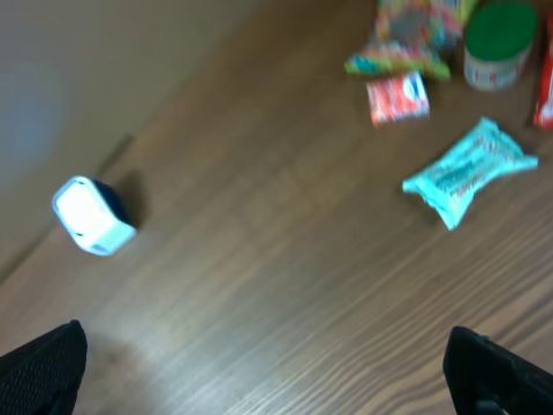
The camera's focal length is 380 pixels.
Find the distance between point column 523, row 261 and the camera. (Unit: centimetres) About 43.0 centimetres
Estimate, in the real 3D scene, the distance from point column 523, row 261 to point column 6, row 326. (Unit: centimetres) About 90.8 centimetres
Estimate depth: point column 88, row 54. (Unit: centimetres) About 56.2 centimetres
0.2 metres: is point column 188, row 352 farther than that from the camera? Yes
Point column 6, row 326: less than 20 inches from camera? No
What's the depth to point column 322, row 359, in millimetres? About 490 millimetres
